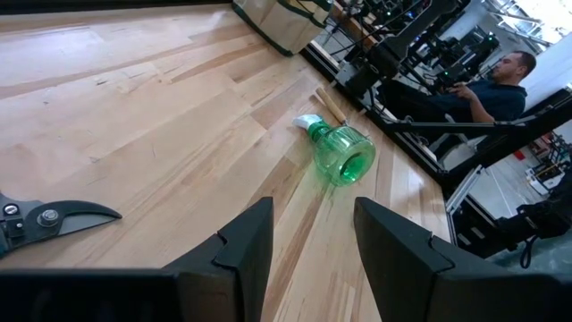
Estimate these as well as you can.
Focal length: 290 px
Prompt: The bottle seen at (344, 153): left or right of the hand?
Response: right

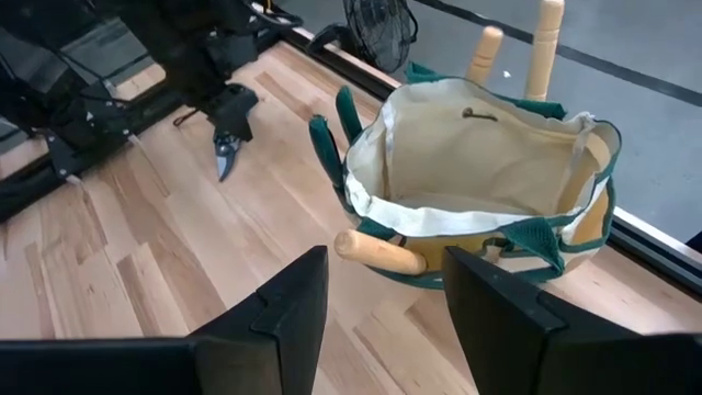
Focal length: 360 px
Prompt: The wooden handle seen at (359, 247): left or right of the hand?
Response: left

